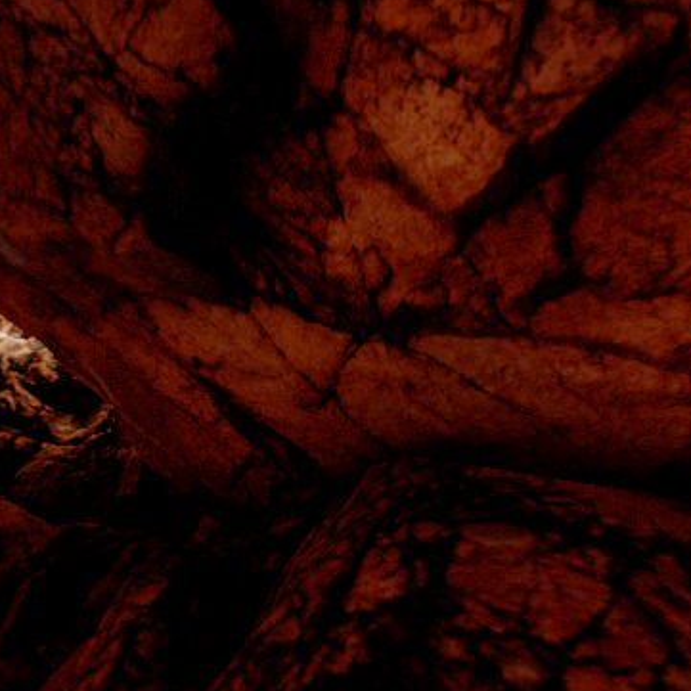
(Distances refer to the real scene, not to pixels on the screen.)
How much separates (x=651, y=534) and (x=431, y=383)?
2976 millimetres

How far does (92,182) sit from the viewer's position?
23.1 feet

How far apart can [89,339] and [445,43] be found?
7751 millimetres

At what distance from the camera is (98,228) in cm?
753

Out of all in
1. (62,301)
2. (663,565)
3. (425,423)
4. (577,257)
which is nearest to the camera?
(663,565)

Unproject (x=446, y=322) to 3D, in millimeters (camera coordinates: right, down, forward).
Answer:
(1087, -219, 6545)

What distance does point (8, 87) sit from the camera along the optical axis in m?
6.83

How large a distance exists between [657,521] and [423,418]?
9.93 feet

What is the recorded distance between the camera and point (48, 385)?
38.9 meters

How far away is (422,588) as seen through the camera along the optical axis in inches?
179

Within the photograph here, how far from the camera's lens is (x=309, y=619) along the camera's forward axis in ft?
15.4

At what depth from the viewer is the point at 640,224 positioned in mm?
5171

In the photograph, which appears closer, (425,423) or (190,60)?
(190,60)

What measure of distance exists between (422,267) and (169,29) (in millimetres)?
3046

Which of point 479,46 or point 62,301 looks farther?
point 62,301

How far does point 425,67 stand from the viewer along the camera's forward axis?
16.4 ft

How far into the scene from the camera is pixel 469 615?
4222 mm

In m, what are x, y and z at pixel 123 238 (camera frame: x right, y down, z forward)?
(-2.66, -1.25, 7.50)

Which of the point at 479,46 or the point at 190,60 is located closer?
the point at 479,46

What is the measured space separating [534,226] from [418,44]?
5.91ft

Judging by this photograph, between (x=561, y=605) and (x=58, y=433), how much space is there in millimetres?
38943

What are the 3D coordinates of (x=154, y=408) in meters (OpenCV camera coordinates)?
(-3.39, 1.16, 10.88)

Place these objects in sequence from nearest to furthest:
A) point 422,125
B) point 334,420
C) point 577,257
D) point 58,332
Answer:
point 422,125 < point 577,257 < point 334,420 < point 58,332
